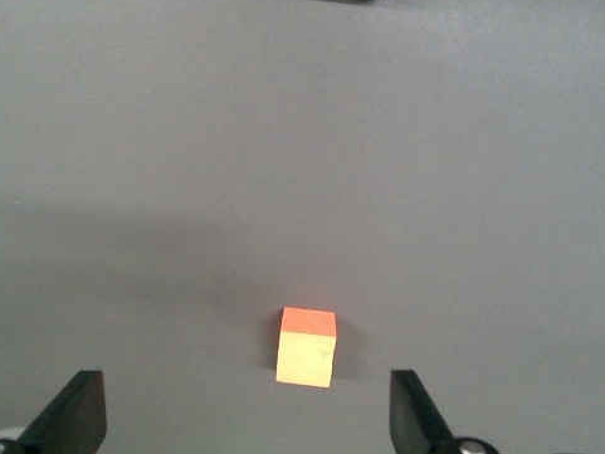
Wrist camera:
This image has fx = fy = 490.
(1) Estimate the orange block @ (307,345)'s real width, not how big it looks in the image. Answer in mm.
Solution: roughly 58 mm
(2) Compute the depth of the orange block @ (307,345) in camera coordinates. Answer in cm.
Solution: It's about 52.0 cm away.
